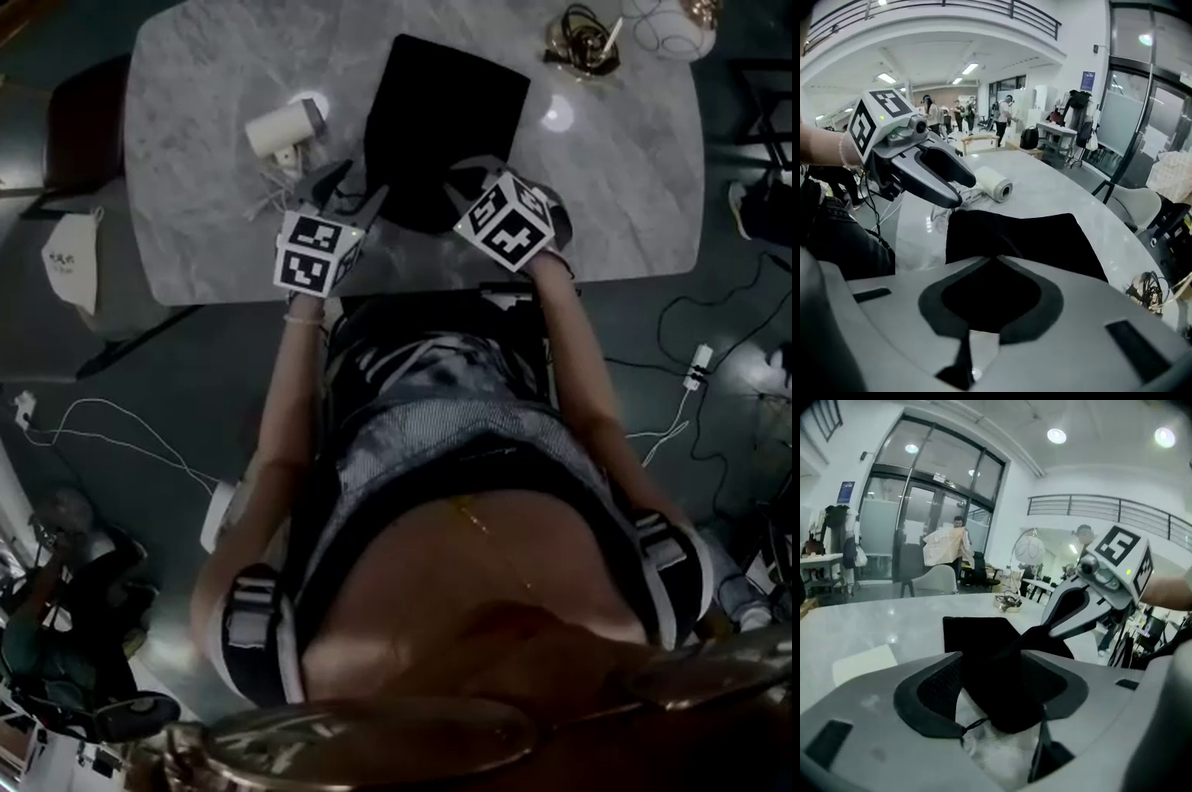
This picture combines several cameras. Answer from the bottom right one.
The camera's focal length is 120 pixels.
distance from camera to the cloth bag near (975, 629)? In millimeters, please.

351 mm.

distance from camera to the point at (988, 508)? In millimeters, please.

3130 mm.

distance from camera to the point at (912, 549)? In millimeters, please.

2293 mm.

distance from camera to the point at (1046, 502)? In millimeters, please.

3190 mm.

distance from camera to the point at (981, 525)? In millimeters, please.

3247 mm.

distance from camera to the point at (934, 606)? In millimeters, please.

429 mm.

